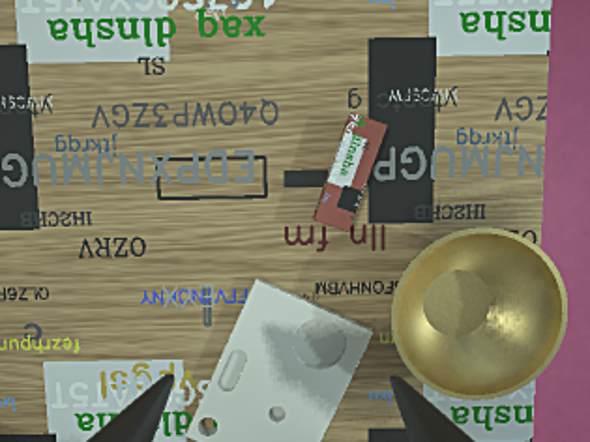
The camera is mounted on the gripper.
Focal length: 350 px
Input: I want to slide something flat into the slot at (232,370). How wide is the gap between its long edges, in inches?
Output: 0.5 inches
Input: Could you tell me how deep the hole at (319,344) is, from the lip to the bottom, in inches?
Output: 0.2 inches
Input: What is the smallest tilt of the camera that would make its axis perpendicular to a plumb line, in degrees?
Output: 87 deg
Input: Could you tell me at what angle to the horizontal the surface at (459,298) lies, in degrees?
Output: 0 deg
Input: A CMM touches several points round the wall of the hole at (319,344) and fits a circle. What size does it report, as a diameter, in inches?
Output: 1.5 inches
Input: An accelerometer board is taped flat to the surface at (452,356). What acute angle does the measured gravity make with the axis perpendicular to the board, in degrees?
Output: 38 deg
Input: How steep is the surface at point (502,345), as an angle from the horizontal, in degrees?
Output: 40 deg
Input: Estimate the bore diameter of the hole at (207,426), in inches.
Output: 0.6 inches
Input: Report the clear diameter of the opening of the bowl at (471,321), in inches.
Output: 4.2 inches
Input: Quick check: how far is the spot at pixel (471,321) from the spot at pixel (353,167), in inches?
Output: 5.5 inches
